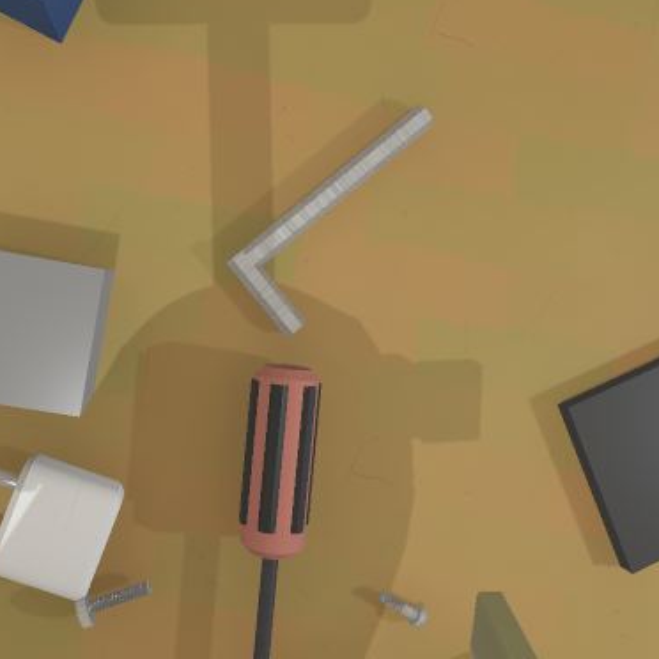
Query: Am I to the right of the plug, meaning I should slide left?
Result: Yes.
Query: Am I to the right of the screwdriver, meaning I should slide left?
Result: No.
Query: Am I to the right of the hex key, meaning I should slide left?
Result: No.
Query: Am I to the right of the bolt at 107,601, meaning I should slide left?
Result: Yes.
